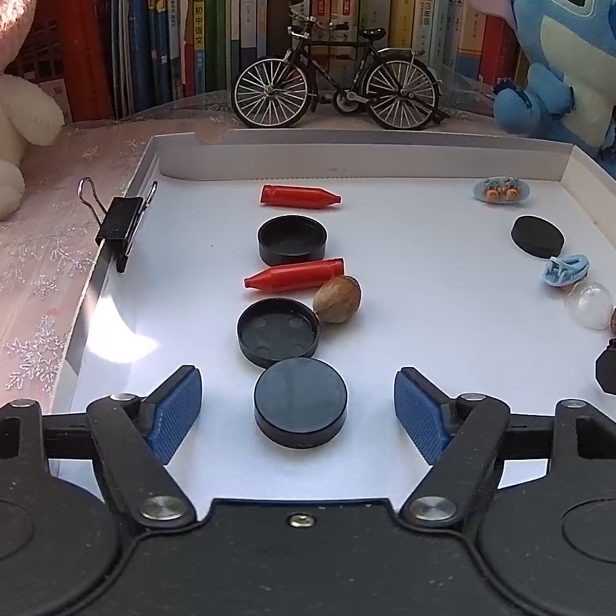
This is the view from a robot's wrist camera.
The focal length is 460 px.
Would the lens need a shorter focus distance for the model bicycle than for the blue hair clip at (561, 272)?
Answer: No
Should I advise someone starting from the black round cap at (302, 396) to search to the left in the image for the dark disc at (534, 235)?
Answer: No
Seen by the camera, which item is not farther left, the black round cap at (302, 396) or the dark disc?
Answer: The dark disc
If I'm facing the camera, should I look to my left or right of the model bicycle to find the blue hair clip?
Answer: Left
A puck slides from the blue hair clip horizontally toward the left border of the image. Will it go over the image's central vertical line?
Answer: Yes
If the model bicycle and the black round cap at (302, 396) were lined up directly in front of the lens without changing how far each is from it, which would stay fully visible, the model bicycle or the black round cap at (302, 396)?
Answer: The black round cap
